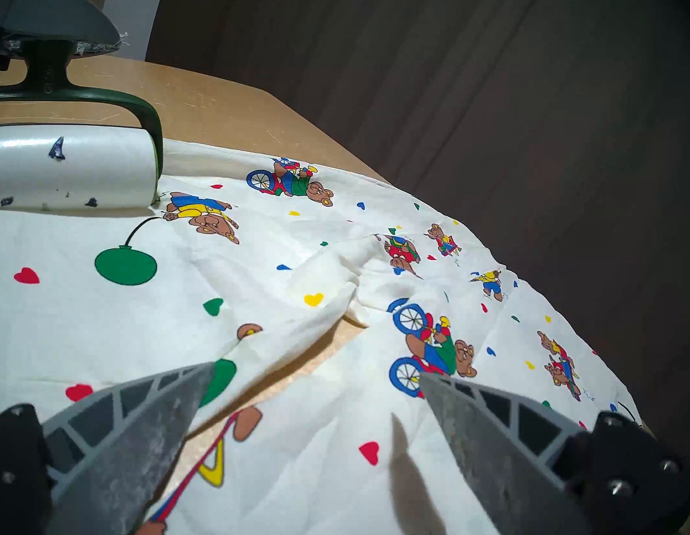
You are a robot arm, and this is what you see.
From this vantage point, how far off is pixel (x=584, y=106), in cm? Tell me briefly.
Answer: I'd say 76.0 centimeters.
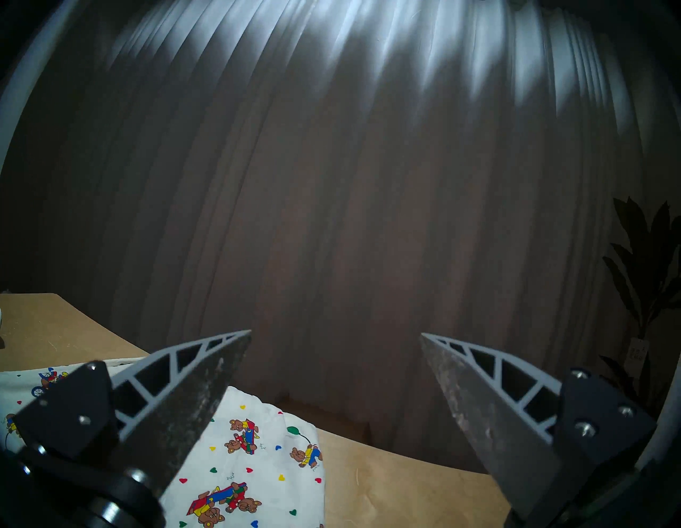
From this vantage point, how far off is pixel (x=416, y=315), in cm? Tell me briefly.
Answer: I'd say 100.5 centimeters.
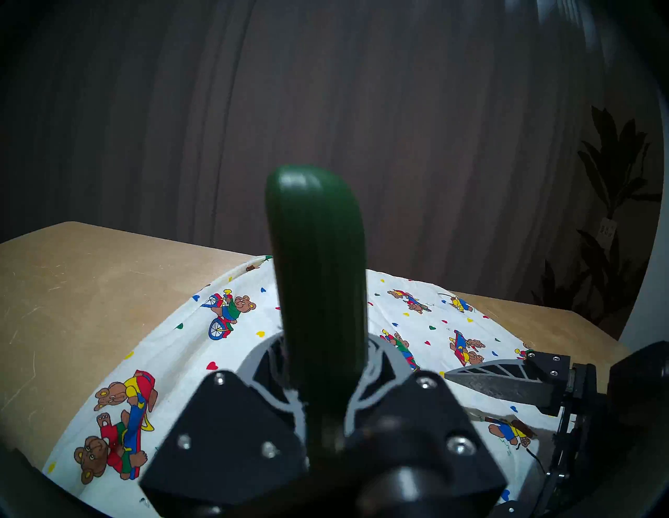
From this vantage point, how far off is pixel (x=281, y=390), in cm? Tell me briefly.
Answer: I'd say 8.1 centimeters.
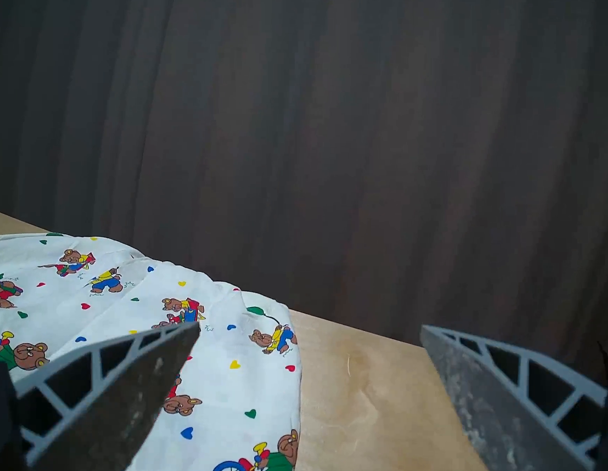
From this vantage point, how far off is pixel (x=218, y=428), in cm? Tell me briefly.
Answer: I'd say 22.0 centimeters.
